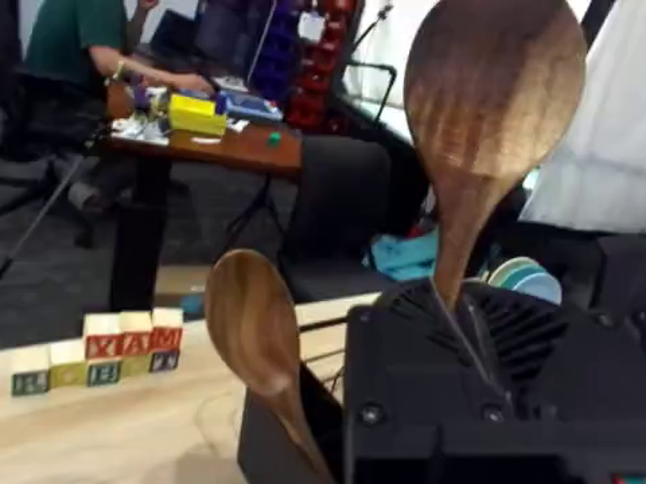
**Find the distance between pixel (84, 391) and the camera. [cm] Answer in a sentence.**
By my estimate, pixel (84, 391) is 48 centimeters from the camera.

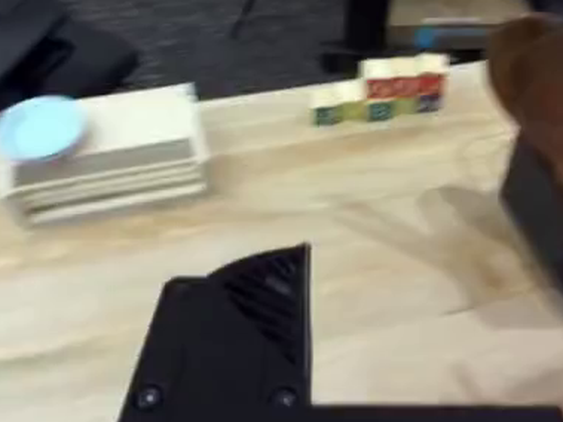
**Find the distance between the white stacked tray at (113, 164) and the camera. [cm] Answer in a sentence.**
By my estimate, the white stacked tray at (113, 164) is 53 centimeters from the camera.

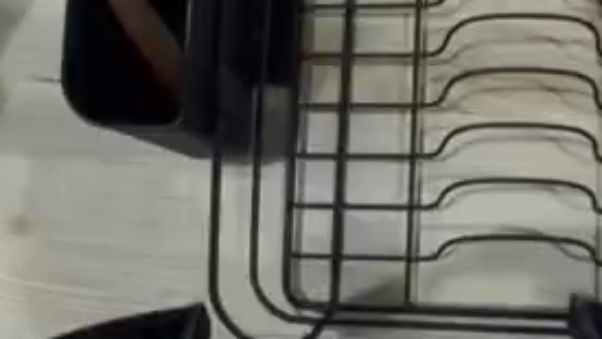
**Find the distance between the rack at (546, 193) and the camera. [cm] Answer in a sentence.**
By my estimate, the rack at (546, 193) is 43 centimeters from the camera.

